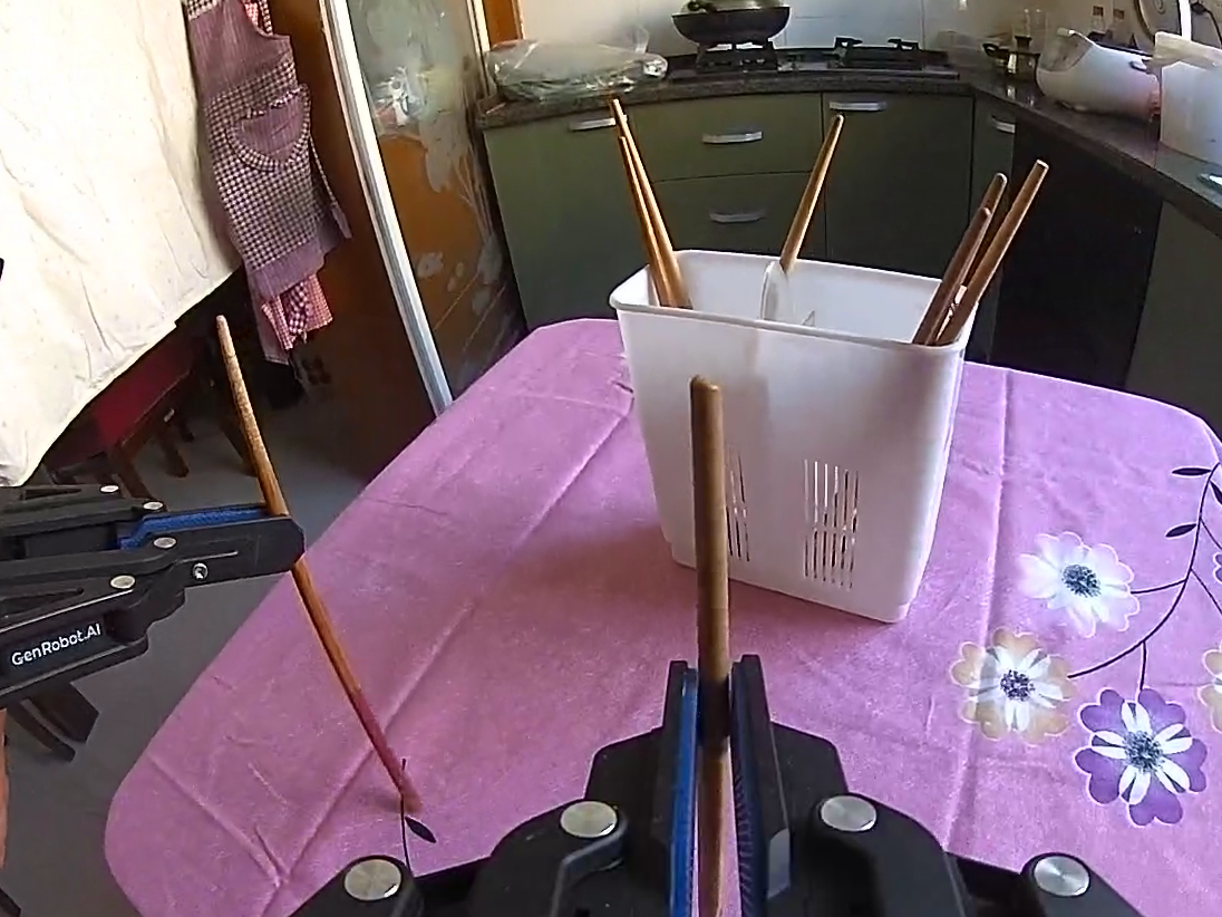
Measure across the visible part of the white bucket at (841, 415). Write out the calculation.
Actual size ≈ 15.8 cm
Edges: (748, 581), (797, 262)
Apparent size = √((797 − 748)² + (581 − 262)²) = 323 px
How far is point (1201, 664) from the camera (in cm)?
28.3
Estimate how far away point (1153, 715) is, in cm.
26.8
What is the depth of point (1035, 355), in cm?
137.3
